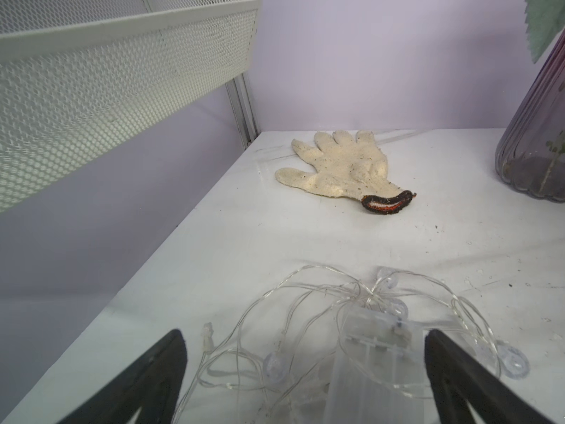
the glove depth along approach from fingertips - 26.9 cm
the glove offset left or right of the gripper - Right: 5.6 cm
